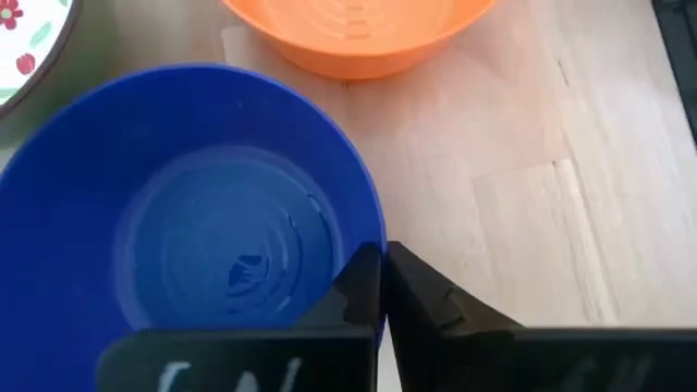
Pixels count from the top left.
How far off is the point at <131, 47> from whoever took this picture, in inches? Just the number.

5.8

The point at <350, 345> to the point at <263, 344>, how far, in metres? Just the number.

0.009

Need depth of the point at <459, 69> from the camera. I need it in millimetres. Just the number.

155

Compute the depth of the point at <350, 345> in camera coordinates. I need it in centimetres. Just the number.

3.5

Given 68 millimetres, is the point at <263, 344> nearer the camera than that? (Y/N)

Y

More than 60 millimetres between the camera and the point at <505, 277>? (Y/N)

Y

